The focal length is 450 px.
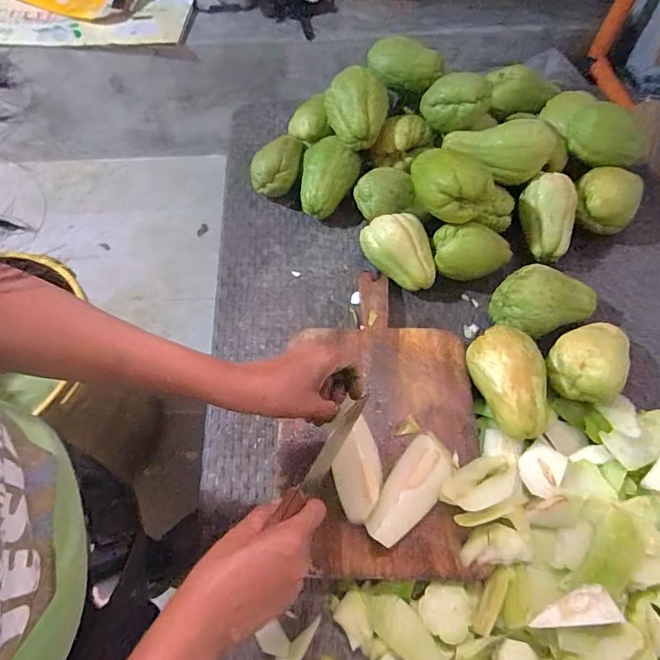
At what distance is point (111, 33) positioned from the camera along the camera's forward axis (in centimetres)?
147.6

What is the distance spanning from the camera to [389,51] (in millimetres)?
717

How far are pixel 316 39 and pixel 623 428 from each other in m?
1.54

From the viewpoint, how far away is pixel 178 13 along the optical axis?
1.52 metres

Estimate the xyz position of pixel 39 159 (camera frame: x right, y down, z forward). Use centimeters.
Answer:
(-115.1, -67.5, 177.0)

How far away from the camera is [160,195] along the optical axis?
1.76 meters

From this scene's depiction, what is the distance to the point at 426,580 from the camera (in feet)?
1.51

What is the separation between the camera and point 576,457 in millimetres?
515

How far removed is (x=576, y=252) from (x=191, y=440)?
42.72 inches

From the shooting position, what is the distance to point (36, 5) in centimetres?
144.3

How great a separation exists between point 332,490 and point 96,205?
1.75 metres

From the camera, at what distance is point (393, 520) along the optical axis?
456mm

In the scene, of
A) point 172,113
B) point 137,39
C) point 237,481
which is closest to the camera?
point 237,481

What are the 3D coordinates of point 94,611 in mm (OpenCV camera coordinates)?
(-232, 277, 441)

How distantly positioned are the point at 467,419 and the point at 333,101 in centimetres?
49.4

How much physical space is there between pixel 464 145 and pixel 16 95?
1.77m

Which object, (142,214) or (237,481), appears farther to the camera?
(142,214)

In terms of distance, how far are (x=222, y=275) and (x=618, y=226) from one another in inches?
23.06

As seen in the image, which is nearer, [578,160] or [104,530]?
[104,530]

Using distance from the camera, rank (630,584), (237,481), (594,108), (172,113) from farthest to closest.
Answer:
(172,113) → (594,108) → (237,481) → (630,584)

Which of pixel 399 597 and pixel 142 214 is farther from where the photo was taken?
pixel 142 214

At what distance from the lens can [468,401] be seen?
1.780 feet

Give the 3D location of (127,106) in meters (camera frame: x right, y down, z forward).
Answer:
(-0.757, -0.835, 1.670)
